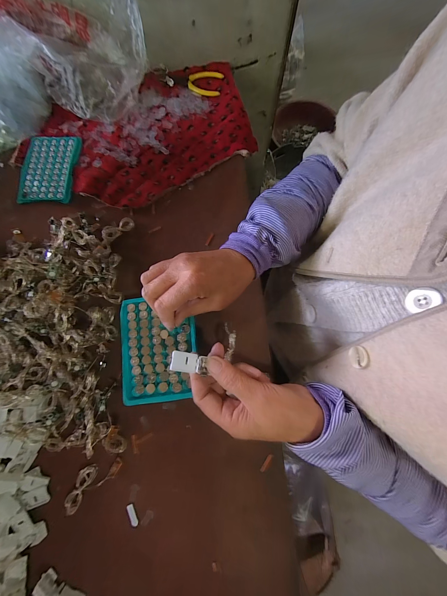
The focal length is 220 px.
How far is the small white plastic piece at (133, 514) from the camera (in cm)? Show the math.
Edge pixels: (129, 504), (135, 527)
True size across the view: about 3.0 cm
Apparent size = sqrt((135 - 129)^2 + (527 - 504)^2) = 24 px
Depth = focal length * true size / apparent size = 220 * 3.0 / 24 = 27.5 cm
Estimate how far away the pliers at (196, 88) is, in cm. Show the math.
Edge pixels: (172, 81), (219, 90)
True size across the view: about 8.8 cm
Apparent size = sqrt((219 - 172)^2 + (90 - 81)^2) = 48 px
Depth = focal length * true size / apparent size = 220 * 8.8 / 48 = 40.3 cm
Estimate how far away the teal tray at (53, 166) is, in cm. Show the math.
Edge pixels: (49, 136), (49, 201)
True size across the view: about 11.0 cm
Apparent size = 201 - 136 = 65 px
Depth = focal length * true size / apparent size = 220 * 11.0 / 65 = 37.2 cm
